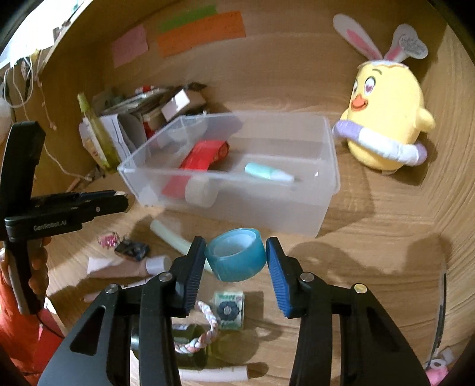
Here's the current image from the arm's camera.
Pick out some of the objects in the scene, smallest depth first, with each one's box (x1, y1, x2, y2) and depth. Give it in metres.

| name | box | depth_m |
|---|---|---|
| braided rope ring | [175, 300, 219, 354] | 0.090 |
| white tube | [87, 255, 172, 278] | 0.178 |
| white tube | [150, 219, 213, 273] | 0.187 |
| pink hair clip | [97, 232, 121, 249] | 0.222 |
| clear plastic bin | [118, 112, 340, 235] | 0.269 |
| yellow-green bottle | [77, 93, 121, 174] | 0.360 |

